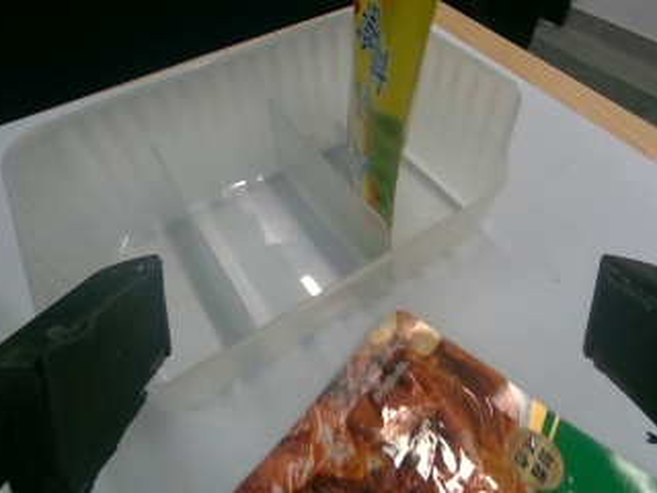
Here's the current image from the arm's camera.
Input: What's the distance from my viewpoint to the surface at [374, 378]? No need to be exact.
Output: 22 cm
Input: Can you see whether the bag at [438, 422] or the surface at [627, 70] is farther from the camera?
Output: the surface at [627, 70]
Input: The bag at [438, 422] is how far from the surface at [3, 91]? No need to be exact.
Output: 130 cm
